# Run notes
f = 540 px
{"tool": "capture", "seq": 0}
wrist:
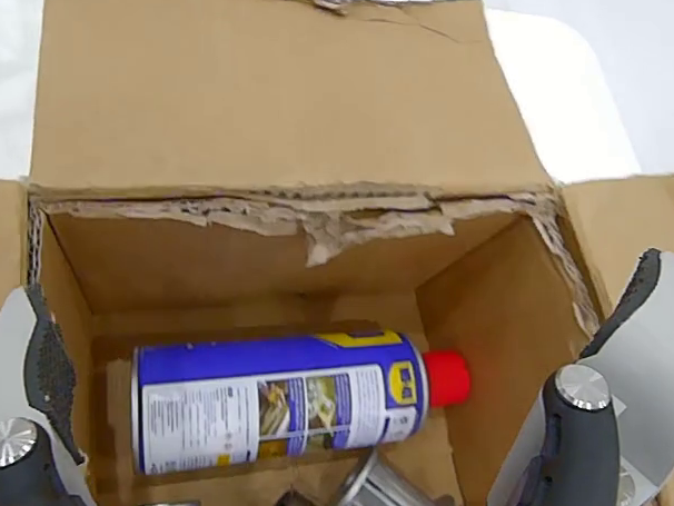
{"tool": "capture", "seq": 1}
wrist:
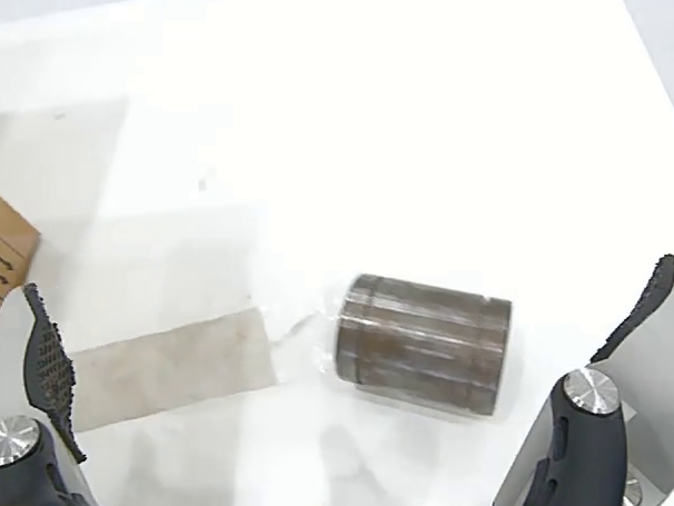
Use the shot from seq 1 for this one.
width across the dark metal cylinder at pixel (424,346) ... 7.2 cm
